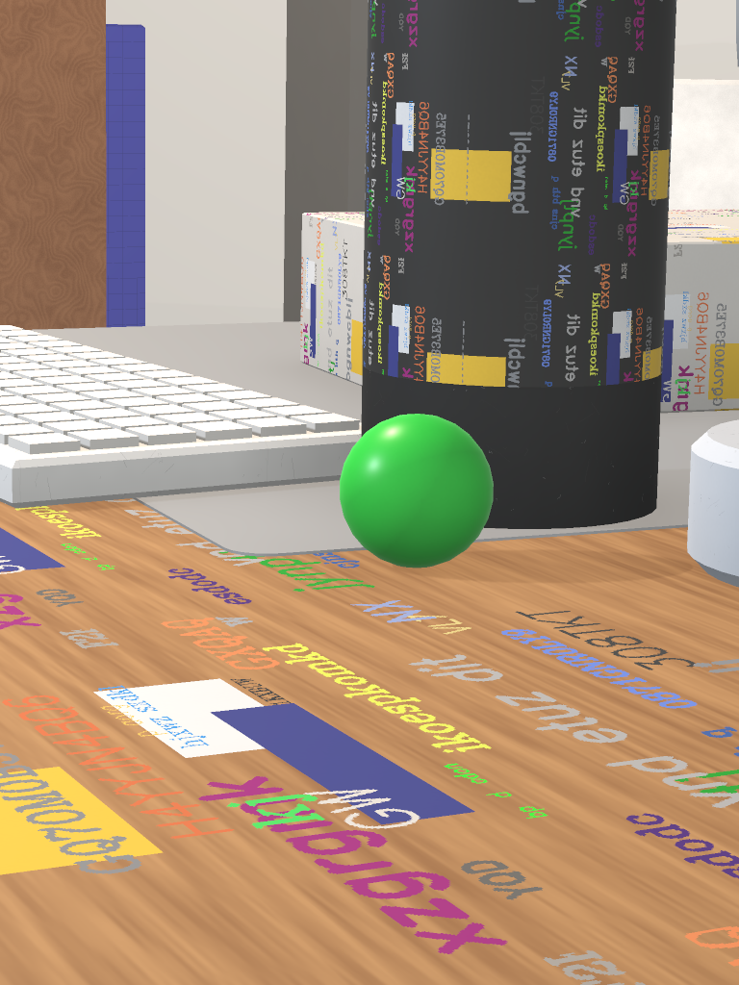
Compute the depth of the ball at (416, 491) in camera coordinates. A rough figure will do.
61 centimetres
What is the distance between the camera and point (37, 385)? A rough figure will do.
83 centimetres
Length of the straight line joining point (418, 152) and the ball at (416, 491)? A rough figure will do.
11 centimetres
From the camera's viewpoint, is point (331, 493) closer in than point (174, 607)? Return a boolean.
false
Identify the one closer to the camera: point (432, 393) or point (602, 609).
point (602, 609)
